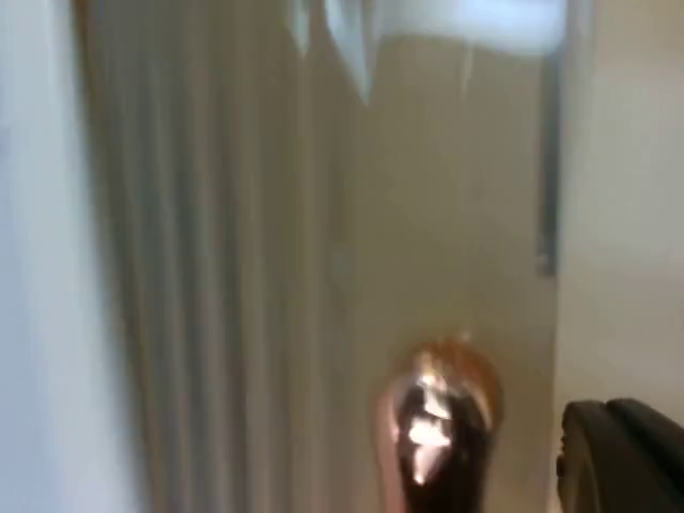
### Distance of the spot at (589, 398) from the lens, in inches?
13.0 in

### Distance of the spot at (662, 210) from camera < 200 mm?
nope

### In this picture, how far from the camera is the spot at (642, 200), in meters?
0.314 m

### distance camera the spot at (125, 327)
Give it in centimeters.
40.9 cm

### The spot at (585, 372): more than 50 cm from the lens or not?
nope

